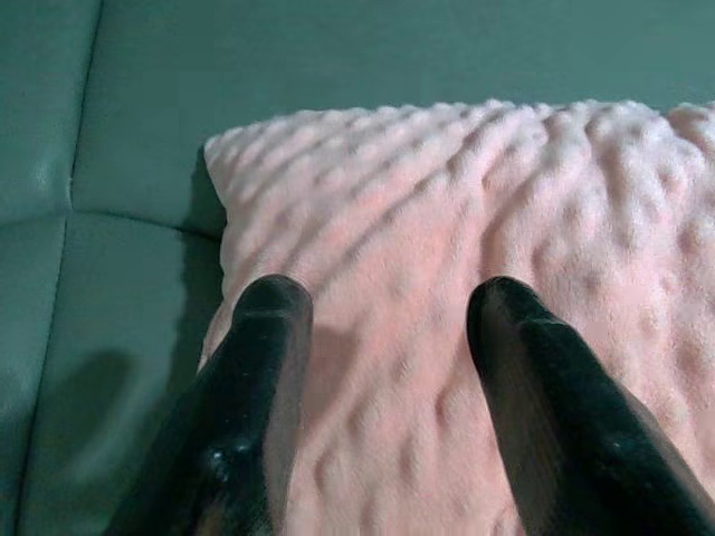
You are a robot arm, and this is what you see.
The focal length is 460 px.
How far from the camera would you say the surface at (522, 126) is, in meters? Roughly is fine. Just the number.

0.24

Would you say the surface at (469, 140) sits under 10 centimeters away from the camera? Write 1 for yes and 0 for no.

0

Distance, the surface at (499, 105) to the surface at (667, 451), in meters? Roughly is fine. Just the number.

0.24

